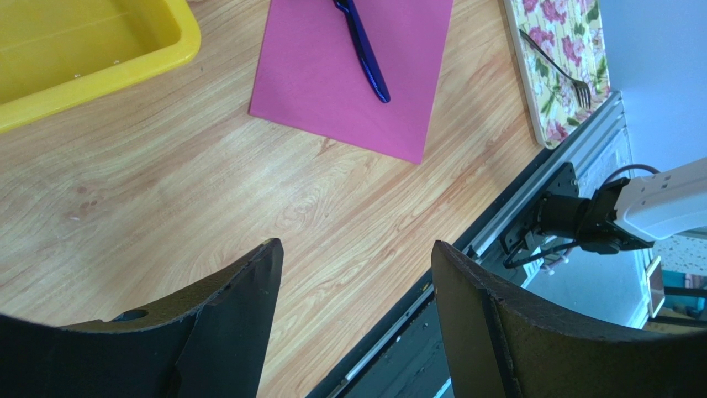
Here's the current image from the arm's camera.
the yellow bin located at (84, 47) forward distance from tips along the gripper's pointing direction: 5.9 in
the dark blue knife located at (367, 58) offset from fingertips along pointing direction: 10.0 in
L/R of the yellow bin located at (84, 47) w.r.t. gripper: left
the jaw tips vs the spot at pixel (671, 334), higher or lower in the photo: higher
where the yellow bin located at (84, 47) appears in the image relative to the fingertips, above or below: above
